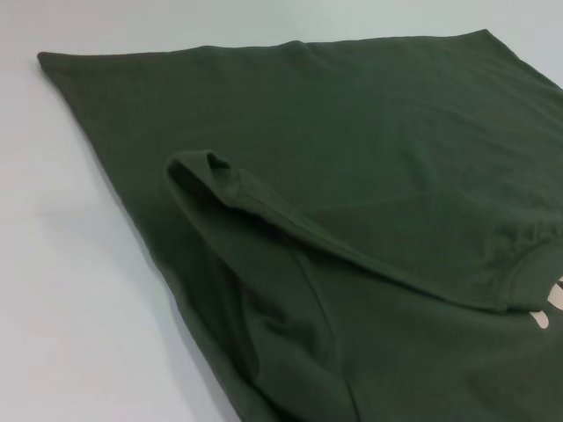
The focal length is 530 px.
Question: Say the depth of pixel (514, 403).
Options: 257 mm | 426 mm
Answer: 257 mm

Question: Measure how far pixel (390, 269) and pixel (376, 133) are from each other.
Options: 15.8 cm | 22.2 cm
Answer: 15.8 cm

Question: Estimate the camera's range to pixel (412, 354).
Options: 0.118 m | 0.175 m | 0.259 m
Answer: 0.259 m

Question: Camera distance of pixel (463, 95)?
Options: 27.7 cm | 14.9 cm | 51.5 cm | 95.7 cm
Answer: 51.5 cm

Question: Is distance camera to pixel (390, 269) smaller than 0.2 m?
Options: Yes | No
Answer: No

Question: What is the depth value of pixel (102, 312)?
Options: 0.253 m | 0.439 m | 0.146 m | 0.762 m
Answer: 0.253 m

